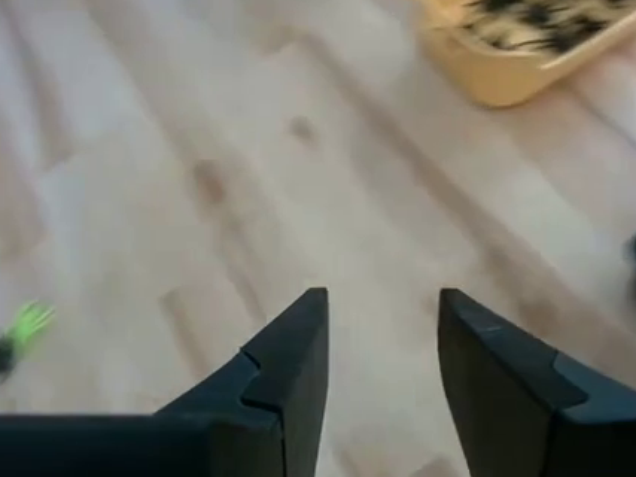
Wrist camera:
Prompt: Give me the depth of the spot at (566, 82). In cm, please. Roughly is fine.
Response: That's 28 centimetres.

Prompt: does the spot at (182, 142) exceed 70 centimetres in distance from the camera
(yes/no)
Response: no

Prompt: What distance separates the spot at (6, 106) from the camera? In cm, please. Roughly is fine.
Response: Approximately 37 centimetres.

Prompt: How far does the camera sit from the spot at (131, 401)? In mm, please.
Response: It's roughly 266 millimetres from the lens.

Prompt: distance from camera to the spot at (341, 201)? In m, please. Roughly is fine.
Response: Maybe 0.28 metres.

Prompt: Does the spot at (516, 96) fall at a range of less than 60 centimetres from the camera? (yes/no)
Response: yes

